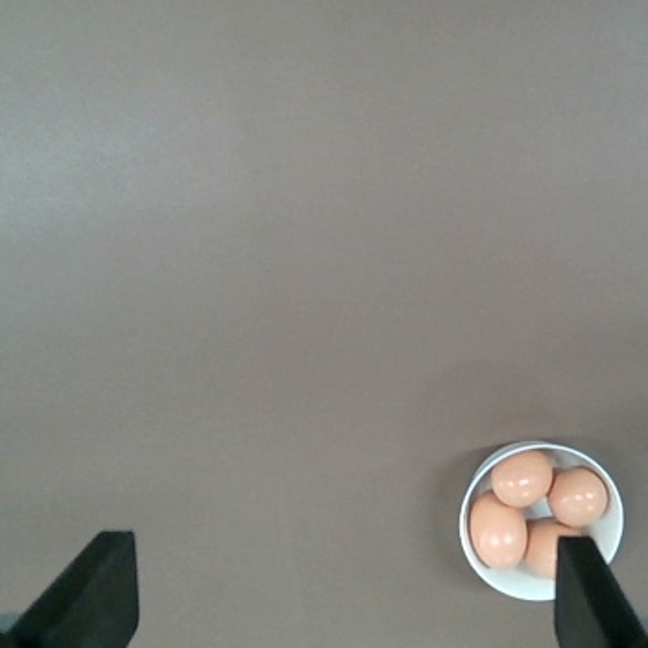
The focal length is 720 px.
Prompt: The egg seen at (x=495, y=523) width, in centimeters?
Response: about 4.0cm

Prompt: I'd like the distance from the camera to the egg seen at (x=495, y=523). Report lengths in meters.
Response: about 0.513m

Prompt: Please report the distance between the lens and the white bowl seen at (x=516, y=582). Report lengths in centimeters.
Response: about 51.8cm

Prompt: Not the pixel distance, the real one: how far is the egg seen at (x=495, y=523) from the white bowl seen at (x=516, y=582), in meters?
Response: about 0.048m

